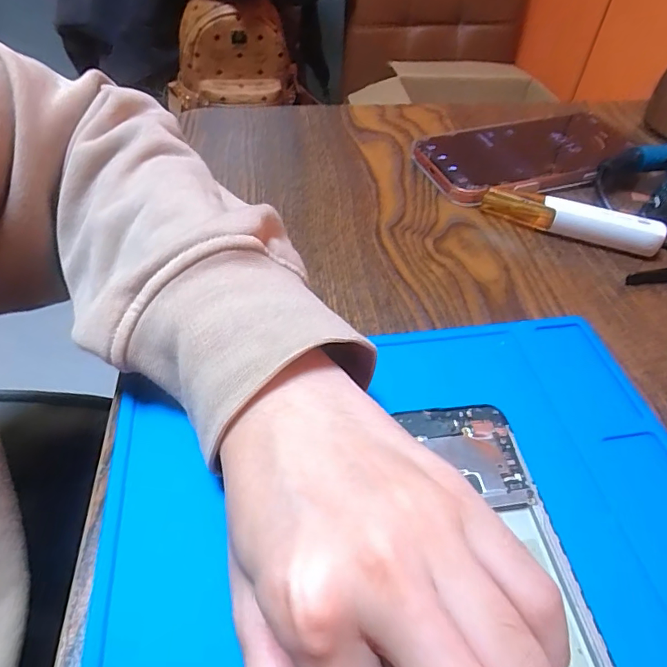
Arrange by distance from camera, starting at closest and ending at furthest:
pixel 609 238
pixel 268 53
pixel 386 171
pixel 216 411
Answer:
pixel 216 411 → pixel 609 238 → pixel 386 171 → pixel 268 53

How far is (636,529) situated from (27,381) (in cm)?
43.4

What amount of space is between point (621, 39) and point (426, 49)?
25.66 inches

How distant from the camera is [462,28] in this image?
1076 mm

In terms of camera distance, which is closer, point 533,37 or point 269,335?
point 269,335

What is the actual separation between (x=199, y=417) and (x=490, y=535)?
0.102m

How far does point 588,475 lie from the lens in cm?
20.1

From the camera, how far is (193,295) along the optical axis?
18.4 cm

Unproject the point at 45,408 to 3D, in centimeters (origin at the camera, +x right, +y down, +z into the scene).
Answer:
(-24.4, 6.3, 41.5)

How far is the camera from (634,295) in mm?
274

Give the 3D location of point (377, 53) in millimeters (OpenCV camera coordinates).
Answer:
(104, -656, 1132)

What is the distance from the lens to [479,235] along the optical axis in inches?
12.09

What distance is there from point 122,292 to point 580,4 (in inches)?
59.16

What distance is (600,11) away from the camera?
1.239 meters

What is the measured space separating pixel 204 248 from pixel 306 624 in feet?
0.439

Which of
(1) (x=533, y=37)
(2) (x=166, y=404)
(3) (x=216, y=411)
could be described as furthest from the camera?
(1) (x=533, y=37)

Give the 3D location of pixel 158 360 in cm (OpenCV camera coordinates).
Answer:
(-6.8, 1.0, 19.1)

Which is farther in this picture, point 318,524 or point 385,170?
point 385,170

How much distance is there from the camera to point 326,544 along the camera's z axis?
0.381ft

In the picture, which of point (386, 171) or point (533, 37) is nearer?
point (386, 171)

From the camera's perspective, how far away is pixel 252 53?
34.12 inches

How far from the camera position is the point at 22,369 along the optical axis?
0.407 meters

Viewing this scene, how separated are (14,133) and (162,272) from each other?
12.9cm
